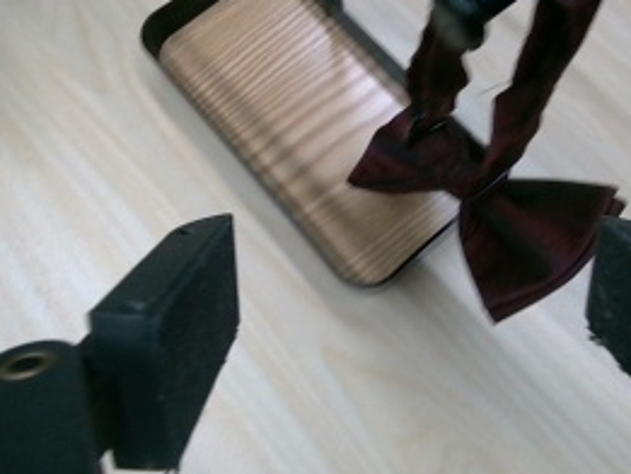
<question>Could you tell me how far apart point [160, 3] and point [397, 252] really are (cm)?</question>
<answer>22.1 cm.</answer>
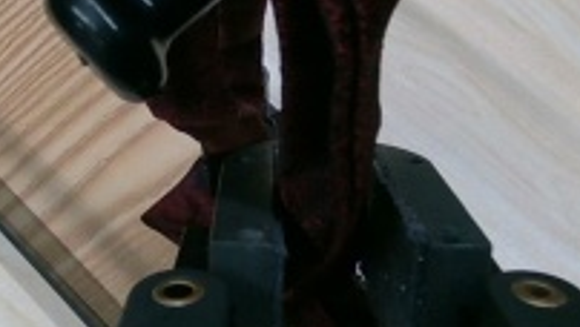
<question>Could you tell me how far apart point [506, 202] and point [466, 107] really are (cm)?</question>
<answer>4.3 cm.</answer>
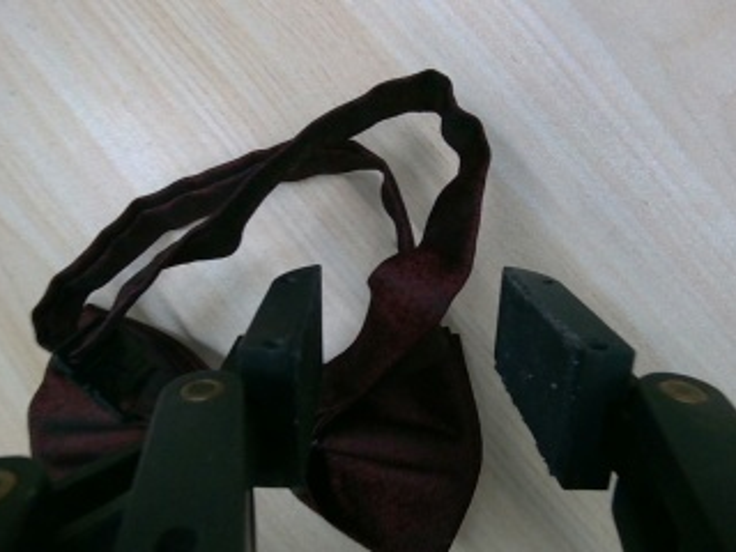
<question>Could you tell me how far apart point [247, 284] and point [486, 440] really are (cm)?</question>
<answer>8.0 cm.</answer>
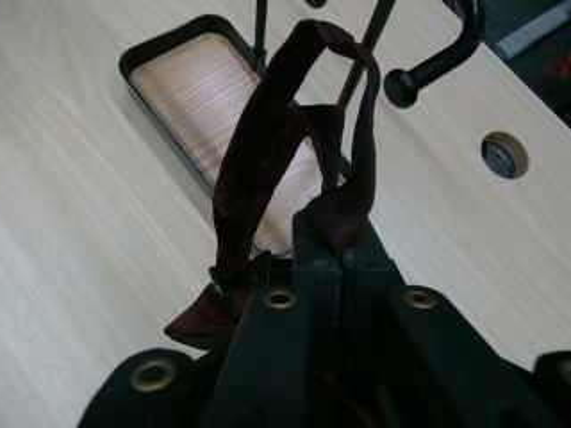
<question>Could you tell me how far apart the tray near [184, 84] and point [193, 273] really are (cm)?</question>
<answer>15.6 cm.</answer>
